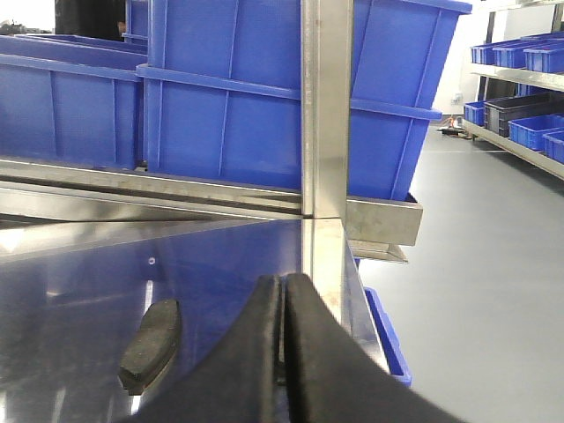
estimated depth of pixel <96, 127> (metres) = 0.72
pixel <353, 175> distance to camera (metres) = 0.74
pixel <291, 303> or pixel <520, 348> farther away = pixel <520, 348>
how much farther pixel <513, 359> is than pixel <20, 171> (metres) = 1.00
depth of pixel <257, 142> (metres) = 0.70
real distance pixel <353, 175> to pixel <291, 303> (metres) = 0.65
